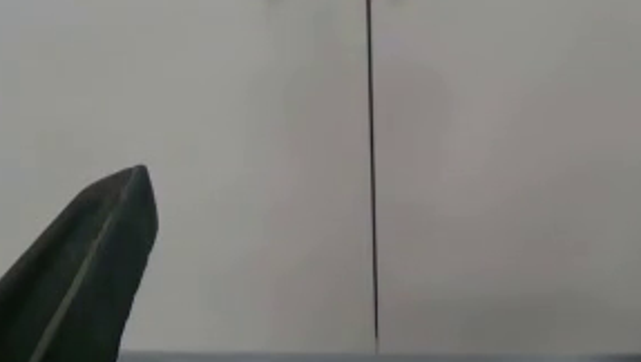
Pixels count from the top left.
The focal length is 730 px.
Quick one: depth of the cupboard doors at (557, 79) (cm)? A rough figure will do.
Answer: 53cm
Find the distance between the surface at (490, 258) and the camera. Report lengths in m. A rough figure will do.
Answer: 0.67m
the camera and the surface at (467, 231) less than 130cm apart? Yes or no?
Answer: Yes
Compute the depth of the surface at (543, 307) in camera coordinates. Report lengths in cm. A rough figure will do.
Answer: 71cm
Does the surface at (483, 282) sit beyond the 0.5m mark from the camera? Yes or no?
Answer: Yes
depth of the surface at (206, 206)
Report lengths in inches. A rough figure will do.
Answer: 25in
